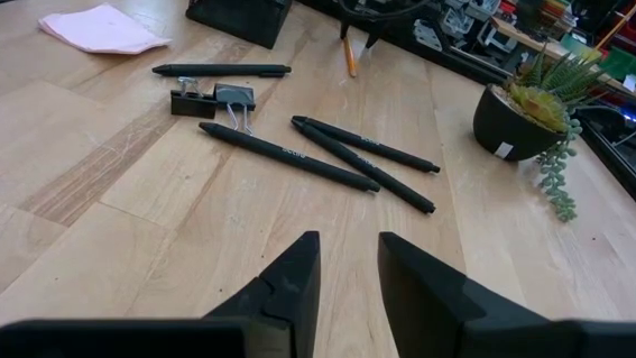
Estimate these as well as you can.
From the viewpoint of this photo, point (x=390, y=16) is 525 millimeters away.
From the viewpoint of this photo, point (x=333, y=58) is 479 millimeters away.
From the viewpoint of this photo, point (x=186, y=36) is 377 millimeters away.
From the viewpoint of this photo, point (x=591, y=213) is 411 millimeters away.
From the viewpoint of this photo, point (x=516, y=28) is 2171 millimeters away.
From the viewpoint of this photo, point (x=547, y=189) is 407 millimeters away.
